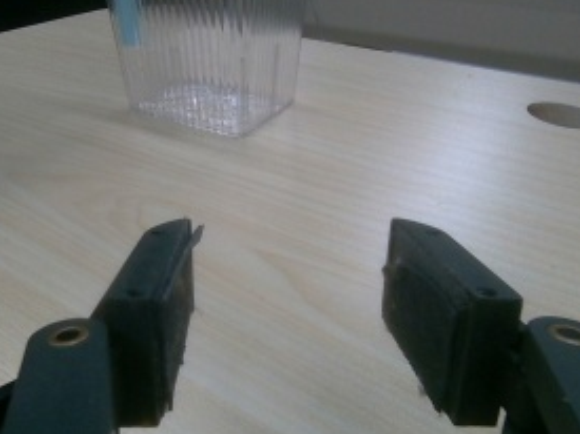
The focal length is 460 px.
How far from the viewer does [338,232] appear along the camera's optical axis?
0.223 meters

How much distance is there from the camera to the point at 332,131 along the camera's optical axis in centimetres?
31.4

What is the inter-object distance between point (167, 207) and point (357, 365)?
0.410ft

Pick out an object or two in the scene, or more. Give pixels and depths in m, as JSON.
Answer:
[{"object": "cup", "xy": [218, 43], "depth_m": 0.264}]

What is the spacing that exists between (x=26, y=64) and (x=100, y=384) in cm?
44.0

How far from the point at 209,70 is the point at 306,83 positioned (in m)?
0.131

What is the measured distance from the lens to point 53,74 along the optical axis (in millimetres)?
380

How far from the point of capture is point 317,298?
18.7cm

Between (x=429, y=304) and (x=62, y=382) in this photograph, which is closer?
(x=62, y=382)

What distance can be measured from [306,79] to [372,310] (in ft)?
0.863

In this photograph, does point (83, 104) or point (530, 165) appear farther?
point (83, 104)

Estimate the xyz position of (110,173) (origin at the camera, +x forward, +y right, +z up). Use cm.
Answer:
(25.6, -10.3, 2.5)

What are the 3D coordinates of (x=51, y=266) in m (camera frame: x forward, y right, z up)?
(0.191, -0.104, -0.022)

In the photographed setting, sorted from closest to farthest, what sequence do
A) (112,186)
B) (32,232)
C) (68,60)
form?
(32,232), (112,186), (68,60)

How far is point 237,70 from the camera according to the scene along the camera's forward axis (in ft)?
0.886

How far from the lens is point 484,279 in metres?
0.077

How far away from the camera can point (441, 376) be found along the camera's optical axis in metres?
0.079

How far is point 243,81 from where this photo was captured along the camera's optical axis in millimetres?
277
